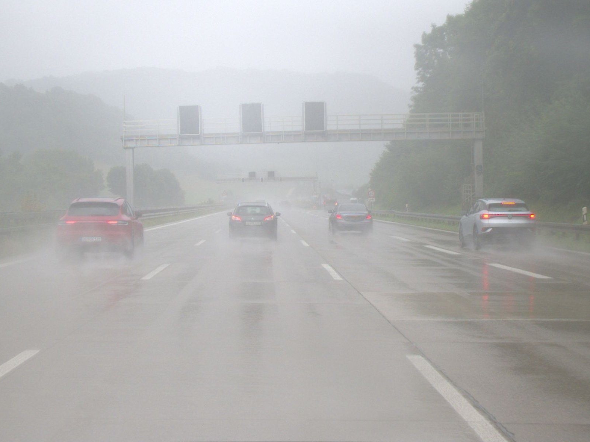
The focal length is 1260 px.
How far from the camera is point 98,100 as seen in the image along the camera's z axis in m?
27.8

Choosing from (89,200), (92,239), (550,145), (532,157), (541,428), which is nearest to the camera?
(541,428)

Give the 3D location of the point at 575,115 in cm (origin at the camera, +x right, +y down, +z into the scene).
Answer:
(1263, -471, 5713)

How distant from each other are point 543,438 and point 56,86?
2105cm

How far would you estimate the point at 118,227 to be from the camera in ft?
98.9

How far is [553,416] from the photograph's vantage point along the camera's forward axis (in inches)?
363

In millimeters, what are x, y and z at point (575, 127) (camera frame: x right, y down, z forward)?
(12508, -4125, 56650)

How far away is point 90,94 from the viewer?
1098 inches

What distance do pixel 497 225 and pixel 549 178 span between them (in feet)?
83.2

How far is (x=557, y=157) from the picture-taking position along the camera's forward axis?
5770 centimetres

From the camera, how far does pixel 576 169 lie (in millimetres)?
56420

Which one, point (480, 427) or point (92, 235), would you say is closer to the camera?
point (480, 427)

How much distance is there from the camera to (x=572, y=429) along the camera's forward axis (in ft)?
28.5

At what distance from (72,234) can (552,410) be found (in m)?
19.7

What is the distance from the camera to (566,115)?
56.8 m

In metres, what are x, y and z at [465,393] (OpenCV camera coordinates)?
(1.35, 1.37, 10.06)

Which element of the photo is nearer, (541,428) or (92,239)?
(541,428)

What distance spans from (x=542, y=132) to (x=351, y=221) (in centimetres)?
1162

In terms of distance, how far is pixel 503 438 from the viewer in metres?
8.26

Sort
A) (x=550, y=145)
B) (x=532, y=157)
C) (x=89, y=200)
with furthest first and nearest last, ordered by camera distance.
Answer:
1. (x=532, y=157)
2. (x=550, y=145)
3. (x=89, y=200)

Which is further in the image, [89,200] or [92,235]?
[92,235]

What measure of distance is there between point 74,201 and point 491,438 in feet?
67.9

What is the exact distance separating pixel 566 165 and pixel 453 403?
160ft
